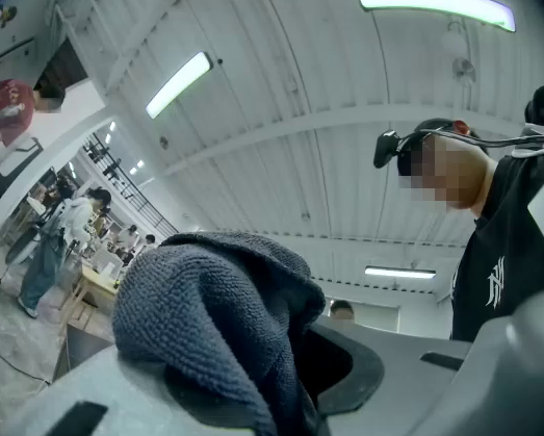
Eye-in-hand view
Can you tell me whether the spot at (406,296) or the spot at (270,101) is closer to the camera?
the spot at (270,101)

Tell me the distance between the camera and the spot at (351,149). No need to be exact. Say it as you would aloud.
one hundred fifty-eight centimetres

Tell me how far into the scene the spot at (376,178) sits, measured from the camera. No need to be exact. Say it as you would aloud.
one hundred sixty-eight centimetres

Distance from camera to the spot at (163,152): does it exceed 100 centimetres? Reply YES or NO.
YES

